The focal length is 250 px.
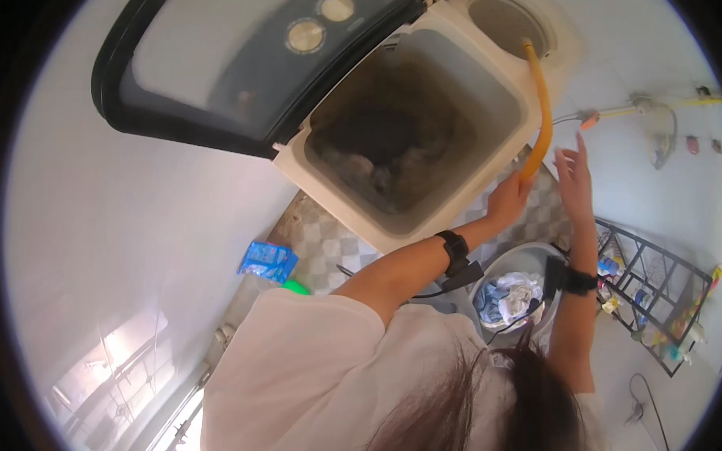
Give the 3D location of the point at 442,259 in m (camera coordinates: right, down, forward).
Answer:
(0.119, 0.050, 0.342)

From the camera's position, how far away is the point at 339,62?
1.237ft

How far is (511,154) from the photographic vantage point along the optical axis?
42.1cm

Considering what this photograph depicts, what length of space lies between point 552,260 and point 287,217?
4.307 ft

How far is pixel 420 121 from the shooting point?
31.55 inches

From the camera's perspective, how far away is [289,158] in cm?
43.7

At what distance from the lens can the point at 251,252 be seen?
1239mm

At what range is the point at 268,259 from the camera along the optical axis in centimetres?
131.8

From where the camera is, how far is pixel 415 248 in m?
0.34

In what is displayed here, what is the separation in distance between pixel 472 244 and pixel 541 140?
0.23 metres

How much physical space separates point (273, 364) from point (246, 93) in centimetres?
41.2

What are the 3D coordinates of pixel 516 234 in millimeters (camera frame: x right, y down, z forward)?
(926, 46, 1253)

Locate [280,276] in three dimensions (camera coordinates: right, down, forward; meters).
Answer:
(-0.511, 0.319, 1.463)

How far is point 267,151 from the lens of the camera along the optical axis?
0.42m

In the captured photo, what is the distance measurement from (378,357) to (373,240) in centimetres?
28.8

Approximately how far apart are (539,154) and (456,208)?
19.6cm

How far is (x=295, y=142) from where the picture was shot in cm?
44.1
